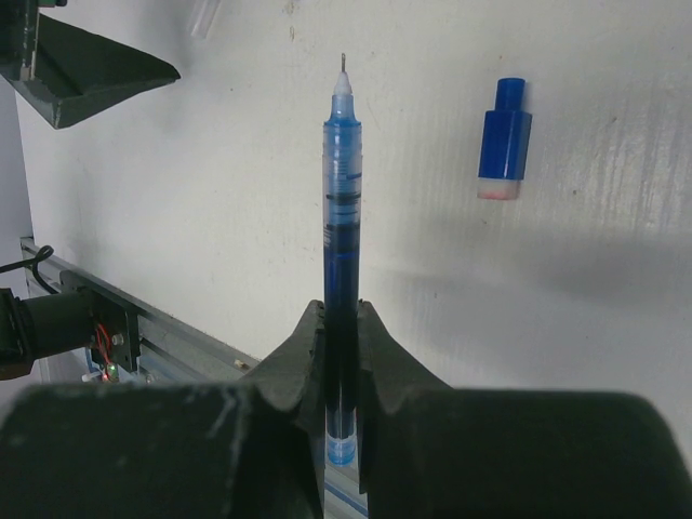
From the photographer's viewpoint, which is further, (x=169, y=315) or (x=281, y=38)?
(x=169, y=315)

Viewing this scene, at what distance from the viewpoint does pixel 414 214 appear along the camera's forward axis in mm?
181

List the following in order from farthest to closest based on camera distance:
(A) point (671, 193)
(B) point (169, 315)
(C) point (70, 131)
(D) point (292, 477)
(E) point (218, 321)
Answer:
(C) point (70, 131) → (B) point (169, 315) → (E) point (218, 321) → (A) point (671, 193) → (D) point (292, 477)

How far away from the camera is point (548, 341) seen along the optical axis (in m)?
0.152

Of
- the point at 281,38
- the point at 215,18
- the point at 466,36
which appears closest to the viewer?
the point at 466,36

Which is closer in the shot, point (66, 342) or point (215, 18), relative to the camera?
point (215, 18)

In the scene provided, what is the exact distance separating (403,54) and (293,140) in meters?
0.075

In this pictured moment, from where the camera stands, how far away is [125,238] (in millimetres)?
385

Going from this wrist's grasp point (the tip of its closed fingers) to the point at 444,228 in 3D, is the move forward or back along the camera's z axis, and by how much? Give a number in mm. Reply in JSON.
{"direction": "forward", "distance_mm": 23}

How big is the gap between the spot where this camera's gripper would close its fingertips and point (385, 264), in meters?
0.052

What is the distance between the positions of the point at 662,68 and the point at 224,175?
0.738 ft

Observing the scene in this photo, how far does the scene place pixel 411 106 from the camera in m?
0.174

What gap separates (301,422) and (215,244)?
0.243 metres

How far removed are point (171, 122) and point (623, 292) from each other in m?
0.295

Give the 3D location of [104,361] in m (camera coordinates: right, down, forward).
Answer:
(-0.265, 0.108, 0.454)

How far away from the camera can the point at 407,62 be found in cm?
17.2

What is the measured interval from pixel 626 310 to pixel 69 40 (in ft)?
0.983

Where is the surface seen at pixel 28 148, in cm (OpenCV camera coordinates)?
(-42.7, -15.2, 55.7)

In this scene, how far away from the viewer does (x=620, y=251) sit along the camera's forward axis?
0.437 feet

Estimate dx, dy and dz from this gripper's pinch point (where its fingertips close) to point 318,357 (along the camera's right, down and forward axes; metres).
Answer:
(-0.005, 0.004, -0.053)

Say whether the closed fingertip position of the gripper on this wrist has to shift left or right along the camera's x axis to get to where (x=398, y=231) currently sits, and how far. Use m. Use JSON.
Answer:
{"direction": "right", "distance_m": 0.024}

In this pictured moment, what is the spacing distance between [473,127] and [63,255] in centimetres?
54.5

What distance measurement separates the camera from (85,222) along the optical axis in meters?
0.449

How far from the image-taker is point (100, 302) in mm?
430

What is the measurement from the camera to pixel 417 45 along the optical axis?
6.62 inches

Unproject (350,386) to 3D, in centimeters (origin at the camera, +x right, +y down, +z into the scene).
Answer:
(0.1, 3.6, 12.3)
